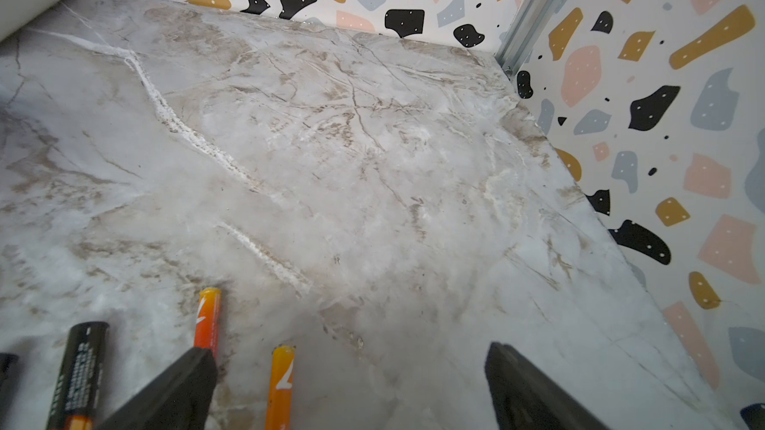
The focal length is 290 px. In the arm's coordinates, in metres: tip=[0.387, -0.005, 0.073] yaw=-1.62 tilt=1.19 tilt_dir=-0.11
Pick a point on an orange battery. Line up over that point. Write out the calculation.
Orange battery: at (280, 395)
Going straight down, the gripper lands at: (334, 395)
Gap right in the image ≈ -0.025 m
Gap up in the image ≈ -0.002 m
Image right, in the arm's axes = (cos(yaw), sin(yaw)) = (cos(-1.62), sin(-1.62)) = (-0.049, -0.999)
Image up, in the arm's axes = (-sin(yaw), cos(yaw)) = (0.999, -0.049)
Move = gap right · image right + gap up · image up = -0.025 · (-0.049, -0.999) + (-0.002) · (0.999, -0.049) = (-0.001, 0.025) m
Goal = tip + move = (0.387, -0.005) + (-0.001, 0.025) = (0.386, 0.020) m
Distance to move = √((-0.001)² + 0.025²) = 0.025 m
Lined up before moving (within 0.02 m)? 0.025 ≥ 0.02, so no
